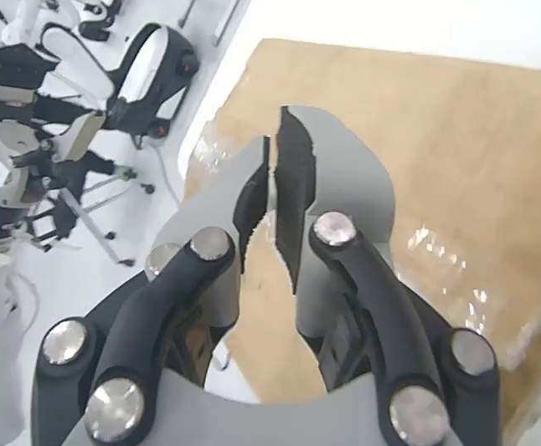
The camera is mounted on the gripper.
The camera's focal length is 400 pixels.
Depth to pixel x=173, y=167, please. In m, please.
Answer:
The estimated depth of pixel x=173, y=167 from the camera is 2.330 m.
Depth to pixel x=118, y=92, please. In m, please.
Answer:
The estimated depth of pixel x=118, y=92 from the camera is 2.258 m.
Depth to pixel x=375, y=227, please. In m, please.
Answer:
The estimated depth of pixel x=375, y=227 from the camera is 0.098 m.
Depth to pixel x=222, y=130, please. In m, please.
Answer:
The estimated depth of pixel x=222, y=130 from the camera is 0.370 m.
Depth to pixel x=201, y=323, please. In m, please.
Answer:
The estimated depth of pixel x=201, y=323 from the camera is 0.088 m.
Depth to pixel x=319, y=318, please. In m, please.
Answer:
The estimated depth of pixel x=319, y=318 from the camera is 0.096 m.
